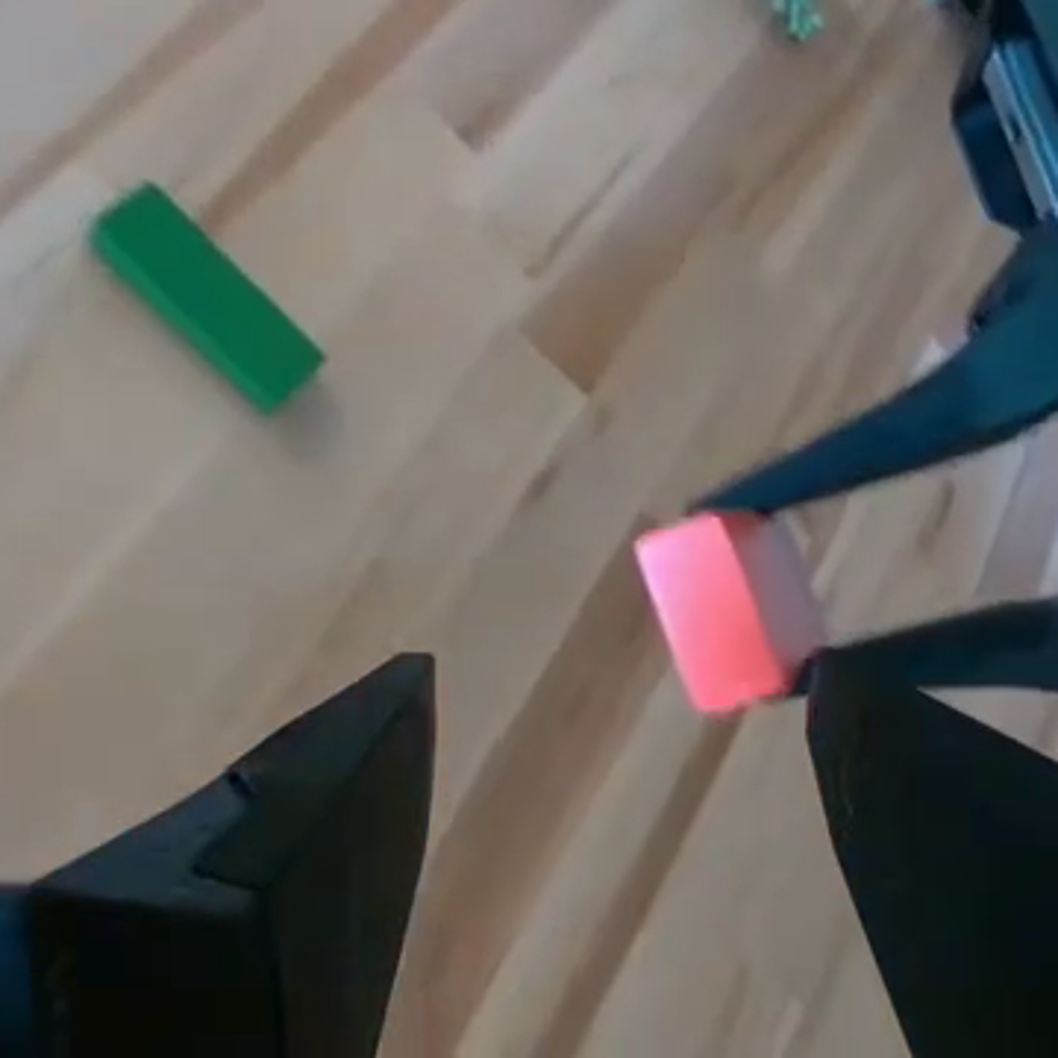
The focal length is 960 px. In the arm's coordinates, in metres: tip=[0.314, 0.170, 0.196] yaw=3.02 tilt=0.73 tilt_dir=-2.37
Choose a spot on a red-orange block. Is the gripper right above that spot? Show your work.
Red-orange block: pixel (718, 562)
Going straight down, the gripper lands at: (248, 723)
Error right in the picture ≈ 0.030 m
Error up in the picture ≈ 0.023 m
Picture right, in the arm's axes = (cos(yaw), sin(yaw)) = (cos(3.02), sin(3.02)) = (-0.993, 0.121)
Picture up, in the arm's axes = (-sin(yaw), cos(yaw)) = (-0.121, -0.993)
Move = error right * picture right + error up * picture up = 0.030 * (-0.993, 0.121) + 0.023 * (-0.121, -0.993) = (-0.033, -0.019) m
New position = tip + move = (0.314, 0.170) + (-0.033, -0.019) = (0.281, 0.151) m
Length of the move = sqrt((-0.033)^2 + (-0.019)^2) = 0.038 m
Lined up (within 0.02 m)? 0.038 >= 0.02, so no
